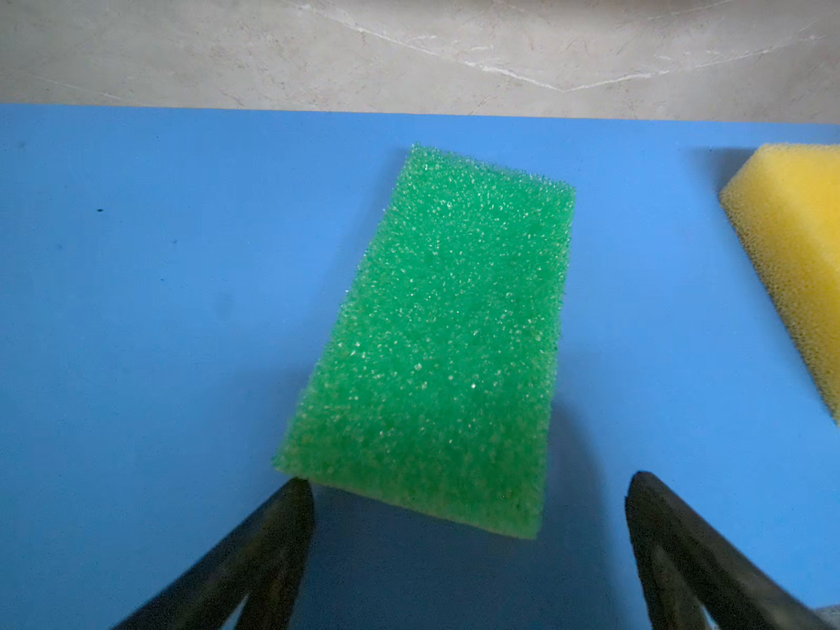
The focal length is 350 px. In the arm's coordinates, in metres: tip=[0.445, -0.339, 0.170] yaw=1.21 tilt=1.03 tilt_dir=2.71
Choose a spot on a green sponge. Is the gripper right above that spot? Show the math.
Green sponge: at (442, 338)
Going straight down, the gripper lands at: (470, 501)
Offset right in the picture ≈ -0.010 m
Offset up in the picture ≈ 0.040 m
Picture right, in the arm's axes = (cos(yaw), sin(yaw)) = (cos(1.21), sin(1.21)) = (0.353, 0.936)
Picture up, in the arm's axes = (-sin(yaw), cos(yaw)) = (-0.936, 0.353)
Move = offset right × picture right + offset up × picture up = -0.010 × (0.353, 0.936) + 0.040 × (-0.936, 0.353) = (-0.041, 0.005) m
Target = tip + move = (0.445, -0.339) + (-0.041, 0.005) = (0.404, -0.334) m
Distance to move = √((-0.041)² + 0.005²) = 0.041 m
Lined up (within 0.02 m)? 0.041 ≥ 0.02, so no
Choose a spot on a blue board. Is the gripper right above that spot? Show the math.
Blue board: at (129, 272)
Going straight down, the gripper lands at: (470, 501)
Offset right in the picture ≈ -0.120 m
Offset up in the picture ≈ 0.066 m
Picture right, in the arm's axes = (cos(yaw), sin(yaw)) = (cos(1.21), sin(1.21)) = (0.353, 0.936)
Picture up, in the arm's axes = (-sin(yaw), cos(yaw)) = (-0.936, 0.353)
Move = offset right × picture right + offset up × picture up = -0.120 × (0.353, 0.936) + 0.066 × (-0.936, 0.353) = (-0.104, -0.089) m
Target = tip + move = (0.445, -0.339) + (-0.104, -0.089) = (0.341, -0.428) m
Distance to move = √((-0.104)² + (-0.089)²) = 0.137 m
Lined up (within 0.02 m)? 0.137 ≥ 0.02, so no
